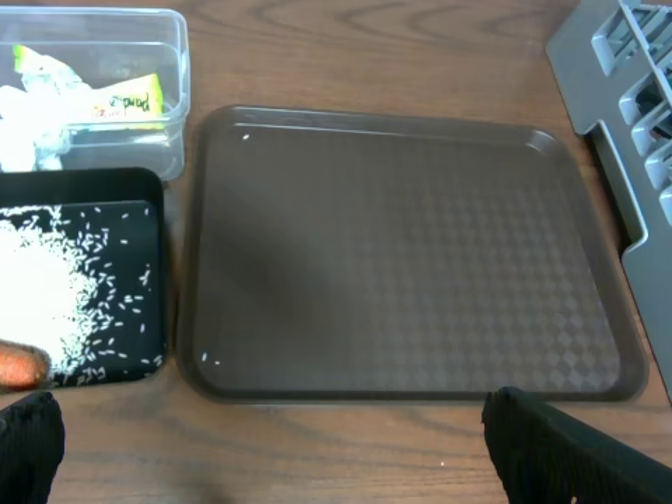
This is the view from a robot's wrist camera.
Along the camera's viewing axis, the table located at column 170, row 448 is 343 millimetres out.
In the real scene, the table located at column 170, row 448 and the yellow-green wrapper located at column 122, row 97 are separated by 336 millimetres, point to point.
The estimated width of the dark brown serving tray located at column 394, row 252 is 412 millimetres.
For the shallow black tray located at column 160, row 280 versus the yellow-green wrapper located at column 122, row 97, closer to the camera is the shallow black tray.
